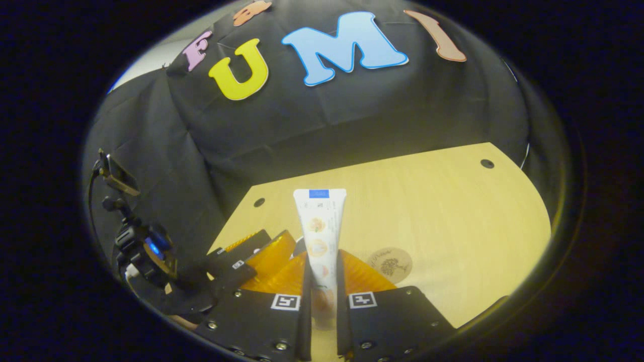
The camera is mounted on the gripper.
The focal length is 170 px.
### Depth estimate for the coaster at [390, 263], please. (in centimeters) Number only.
25.9

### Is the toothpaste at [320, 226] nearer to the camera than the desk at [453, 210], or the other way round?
toothpaste

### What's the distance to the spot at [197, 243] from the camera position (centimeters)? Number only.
65.2

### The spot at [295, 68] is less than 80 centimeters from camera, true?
yes

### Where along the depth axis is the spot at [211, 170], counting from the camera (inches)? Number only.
33.5

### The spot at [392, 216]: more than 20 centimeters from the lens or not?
yes

